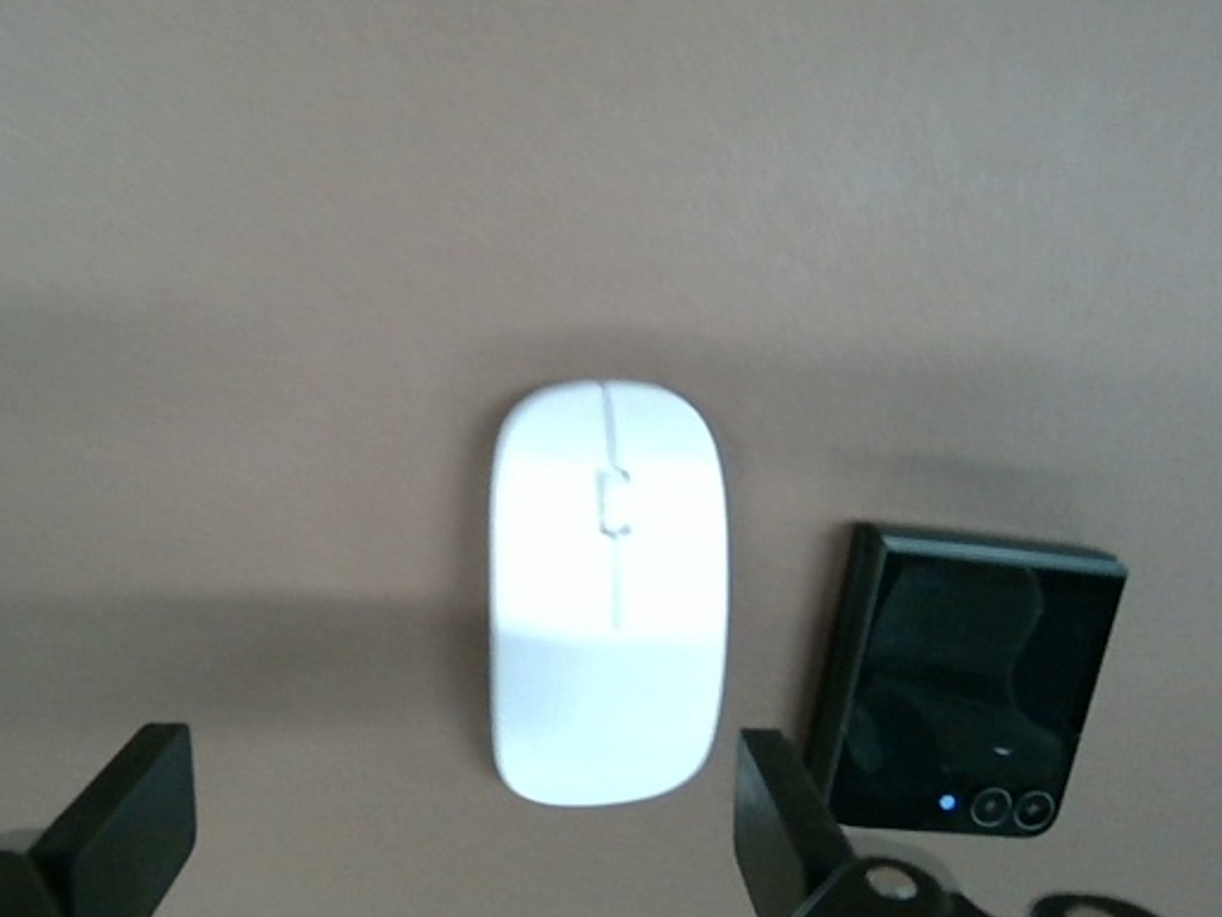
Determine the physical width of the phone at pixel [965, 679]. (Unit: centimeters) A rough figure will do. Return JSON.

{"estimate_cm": 7}

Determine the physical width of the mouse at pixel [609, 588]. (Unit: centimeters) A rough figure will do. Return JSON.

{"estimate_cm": 6}

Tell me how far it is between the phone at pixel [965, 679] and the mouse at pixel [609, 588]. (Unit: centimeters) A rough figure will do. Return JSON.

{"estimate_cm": 11}

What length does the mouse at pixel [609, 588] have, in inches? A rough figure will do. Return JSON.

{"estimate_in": 4}

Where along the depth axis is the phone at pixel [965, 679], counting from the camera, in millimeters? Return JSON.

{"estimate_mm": 245}

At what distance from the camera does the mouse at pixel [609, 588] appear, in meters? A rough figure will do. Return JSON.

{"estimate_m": 0.22}

